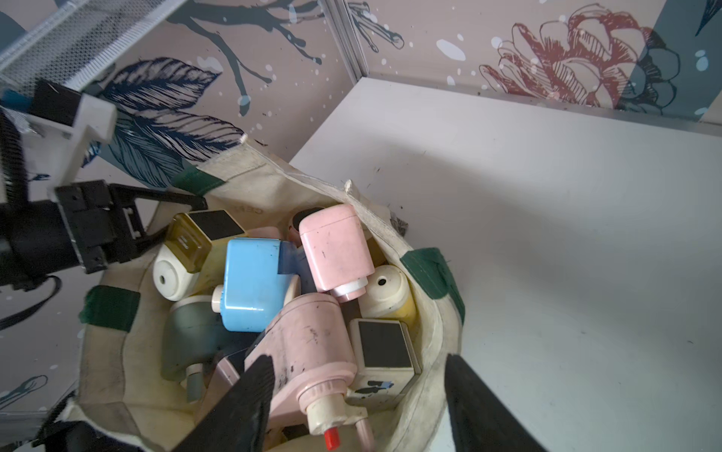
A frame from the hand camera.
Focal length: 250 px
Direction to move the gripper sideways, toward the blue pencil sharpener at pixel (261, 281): left.
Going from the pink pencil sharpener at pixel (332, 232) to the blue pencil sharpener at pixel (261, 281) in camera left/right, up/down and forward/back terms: 7 centimeters to the left, 4 centimeters down and 4 centimeters forward.
